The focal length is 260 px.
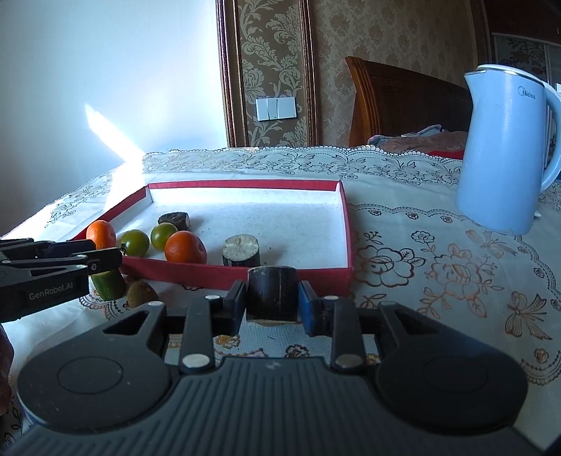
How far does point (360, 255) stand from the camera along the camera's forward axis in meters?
0.26

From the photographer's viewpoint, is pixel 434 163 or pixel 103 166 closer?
pixel 434 163

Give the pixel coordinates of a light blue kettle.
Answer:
(505, 151)

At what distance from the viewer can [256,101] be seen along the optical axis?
3.089ft

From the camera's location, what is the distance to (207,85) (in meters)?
0.86

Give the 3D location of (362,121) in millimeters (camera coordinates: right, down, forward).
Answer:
(433, -484, 1142)

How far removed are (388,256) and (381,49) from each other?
4.690 ft

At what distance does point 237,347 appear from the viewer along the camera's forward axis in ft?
0.57

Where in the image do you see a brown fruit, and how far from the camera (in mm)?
(142, 293), 195 mm

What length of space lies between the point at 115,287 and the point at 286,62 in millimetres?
1031

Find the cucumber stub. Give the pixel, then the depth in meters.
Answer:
(109, 284), 0.206 meters

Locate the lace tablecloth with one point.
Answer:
(438, 281)

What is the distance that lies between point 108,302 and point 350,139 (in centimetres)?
127.3

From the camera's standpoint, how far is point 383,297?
0.656 feet

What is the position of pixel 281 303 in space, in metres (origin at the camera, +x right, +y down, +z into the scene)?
(0.004, 0.040, 0.124)

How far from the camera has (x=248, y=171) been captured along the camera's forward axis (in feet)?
1.72

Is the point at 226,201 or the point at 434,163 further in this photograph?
the point at 434,163

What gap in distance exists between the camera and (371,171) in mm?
485

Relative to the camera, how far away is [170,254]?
0.22 m

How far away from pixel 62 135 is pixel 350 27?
55.14 inches

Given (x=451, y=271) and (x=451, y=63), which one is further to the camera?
(x=451, y=63)
